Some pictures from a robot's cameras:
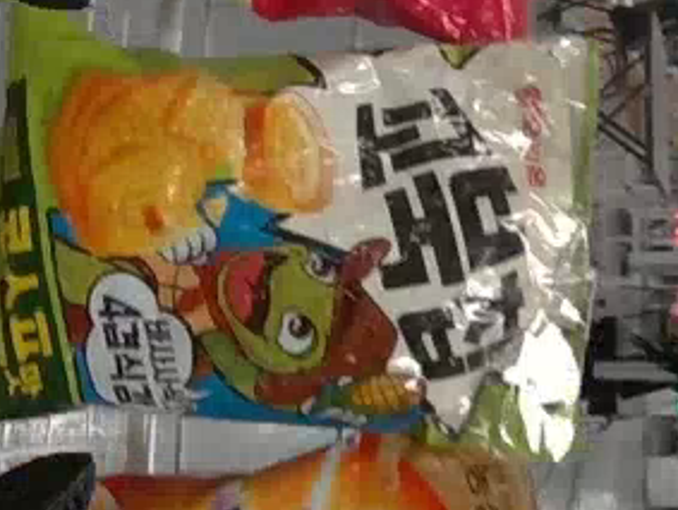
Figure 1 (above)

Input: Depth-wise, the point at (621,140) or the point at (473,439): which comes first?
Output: the point at (473,439)
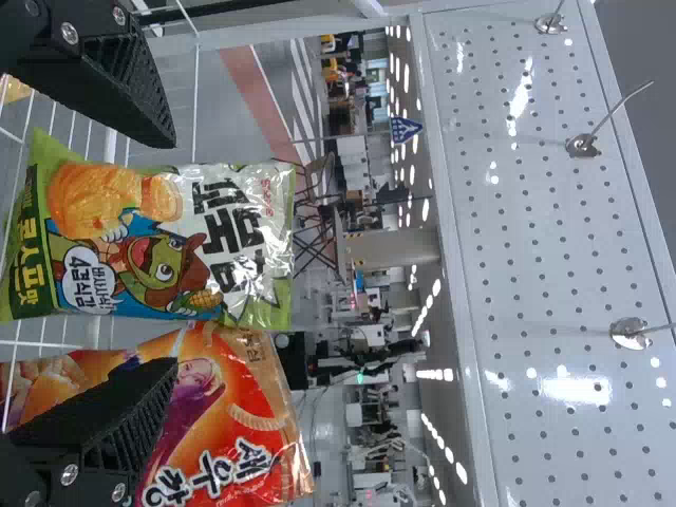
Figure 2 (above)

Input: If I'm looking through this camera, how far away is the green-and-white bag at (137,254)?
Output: approx. 32.1 cm
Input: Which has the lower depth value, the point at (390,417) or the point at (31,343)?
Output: the point at (31,343)
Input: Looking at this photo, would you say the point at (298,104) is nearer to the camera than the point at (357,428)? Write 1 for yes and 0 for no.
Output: 1
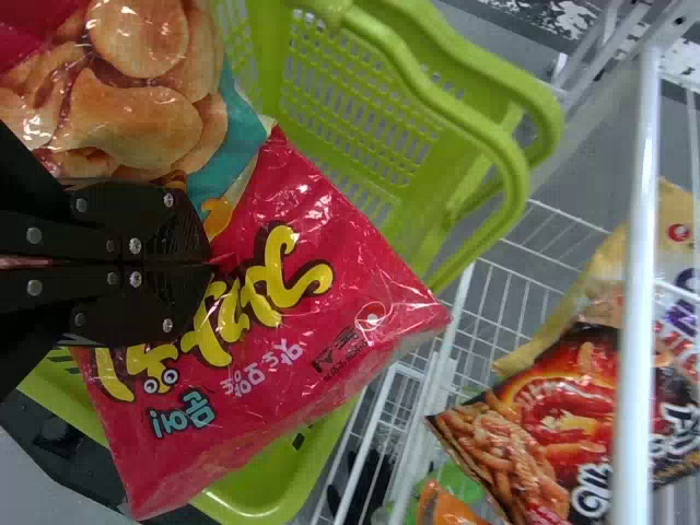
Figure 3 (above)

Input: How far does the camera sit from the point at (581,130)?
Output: approx. 33.5 cm
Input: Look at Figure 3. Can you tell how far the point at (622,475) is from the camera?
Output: approx. 15.3 cm
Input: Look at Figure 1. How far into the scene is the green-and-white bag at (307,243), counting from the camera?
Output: approx. 32.9 cm
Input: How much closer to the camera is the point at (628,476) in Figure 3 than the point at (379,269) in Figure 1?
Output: 17.9 cm
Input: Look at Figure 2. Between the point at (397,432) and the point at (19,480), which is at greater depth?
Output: the point at (397,432)
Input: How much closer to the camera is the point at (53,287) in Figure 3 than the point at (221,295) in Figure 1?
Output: 23.0 cm
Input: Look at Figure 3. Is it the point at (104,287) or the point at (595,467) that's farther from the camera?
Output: the point at (595,467)
